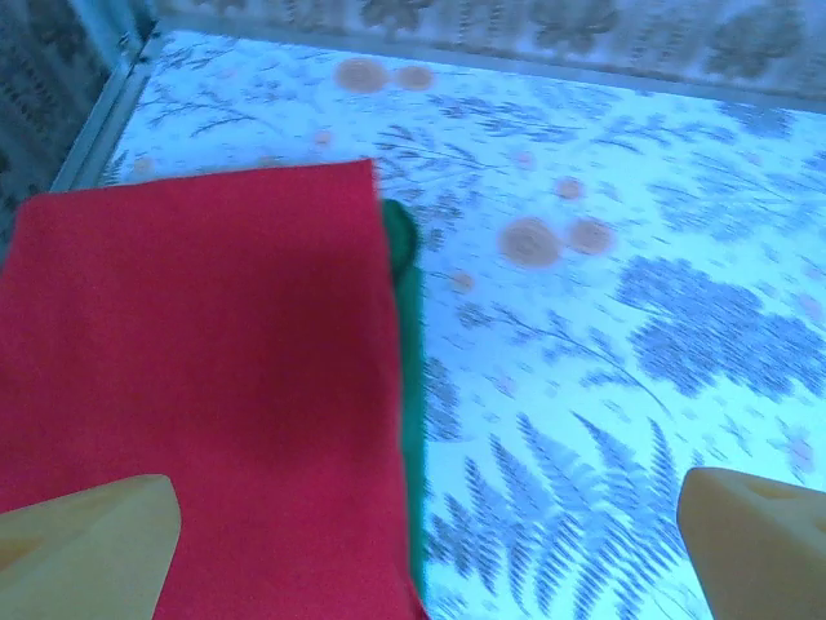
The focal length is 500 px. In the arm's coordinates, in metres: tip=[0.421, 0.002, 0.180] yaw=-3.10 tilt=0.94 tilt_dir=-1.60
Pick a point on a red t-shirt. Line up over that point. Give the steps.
Red t-shirt: at (194, 388)
Going straight down, the gripper lands at: (401, 536)
Offset right in the image ≈ -0.086 m
Offset up in the image ≈ 0.056 m
Image right, in the arm's axes = (cos(yaw), sin(yaw)) = (cos(-3.10), sin(-3.10)) = (-0.999, -0.042)
Image up, in the arm's axes = (-sin(yaw), cos(yaw)) = (0.042, -0.999)
Move = offset right · image right + offset up · image up = -0.086 · (-0.999, -0.042) + 0.056 · (0.042, -0.999) = (0.088, -0.052) m
Goal = tip + move = (0.421, 0.002) + (0.088, -0.052) = (0.509, -0.050) m
Length of the move = √(0.088² + (-0.052)²) = 0.102 m
Lined up before the move (within 0.02 m)? 0.102 ≥ 0.02, so no
